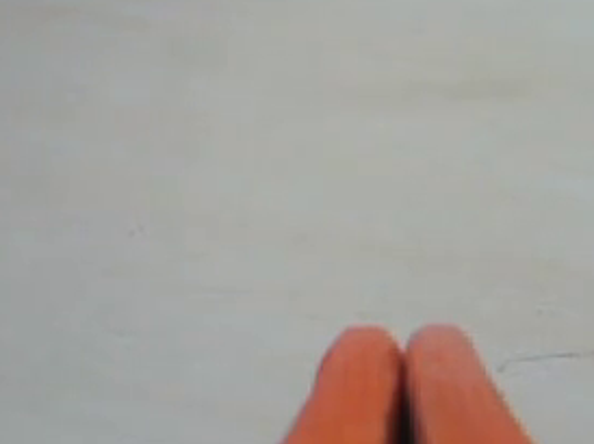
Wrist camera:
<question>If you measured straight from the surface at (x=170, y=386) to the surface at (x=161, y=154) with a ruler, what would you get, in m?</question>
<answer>0.122</answer>
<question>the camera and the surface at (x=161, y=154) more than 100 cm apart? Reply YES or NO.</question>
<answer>NO.</answer>
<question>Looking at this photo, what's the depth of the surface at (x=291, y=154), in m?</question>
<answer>0.445</answer>
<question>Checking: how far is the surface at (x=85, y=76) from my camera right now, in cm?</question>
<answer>48.2</answer>
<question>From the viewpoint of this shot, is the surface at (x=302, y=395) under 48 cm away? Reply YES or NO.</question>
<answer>YES.</answer>
